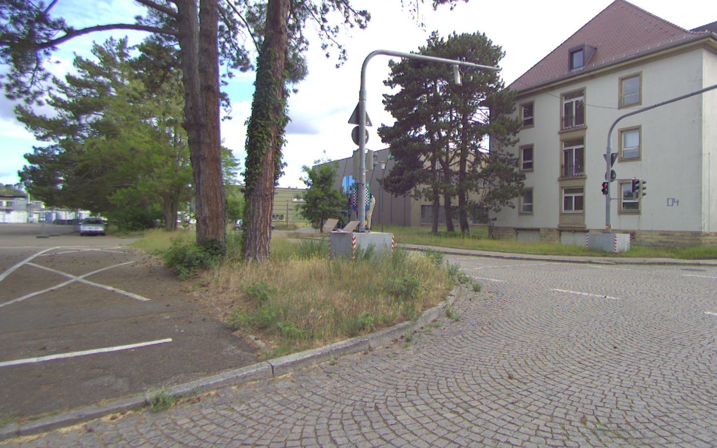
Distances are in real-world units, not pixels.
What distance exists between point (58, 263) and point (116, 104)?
31518 millimetres

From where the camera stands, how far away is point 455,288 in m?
8.99

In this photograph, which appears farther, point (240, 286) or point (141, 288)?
point (141, 288)

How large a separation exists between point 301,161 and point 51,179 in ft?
68.8

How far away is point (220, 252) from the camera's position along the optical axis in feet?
36.5

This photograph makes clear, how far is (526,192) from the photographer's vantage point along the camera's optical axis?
36.7 m

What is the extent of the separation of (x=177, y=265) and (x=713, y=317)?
32.6 feet

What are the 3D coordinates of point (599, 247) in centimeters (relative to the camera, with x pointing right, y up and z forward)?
(1147, -108, 1992)

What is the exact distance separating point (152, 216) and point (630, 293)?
39466 mm

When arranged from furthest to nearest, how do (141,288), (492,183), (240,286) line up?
(492,183), (141,288), (240,286)

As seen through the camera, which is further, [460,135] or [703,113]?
[460,135]

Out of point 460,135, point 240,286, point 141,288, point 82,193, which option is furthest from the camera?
point 82,193

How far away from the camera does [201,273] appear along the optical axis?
9.22 m

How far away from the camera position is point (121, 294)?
304 inches

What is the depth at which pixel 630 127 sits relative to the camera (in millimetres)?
28089

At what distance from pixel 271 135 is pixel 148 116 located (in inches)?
1281

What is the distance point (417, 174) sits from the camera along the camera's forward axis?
32.2 m

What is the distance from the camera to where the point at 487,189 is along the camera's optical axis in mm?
31753

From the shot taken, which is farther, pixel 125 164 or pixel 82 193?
pixel 82 193

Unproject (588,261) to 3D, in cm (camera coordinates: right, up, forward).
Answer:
(842, -133, 1538)

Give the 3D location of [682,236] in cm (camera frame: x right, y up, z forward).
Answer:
(1975, -72, 2522)

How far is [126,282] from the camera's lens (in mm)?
8734

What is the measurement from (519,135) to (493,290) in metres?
29.8
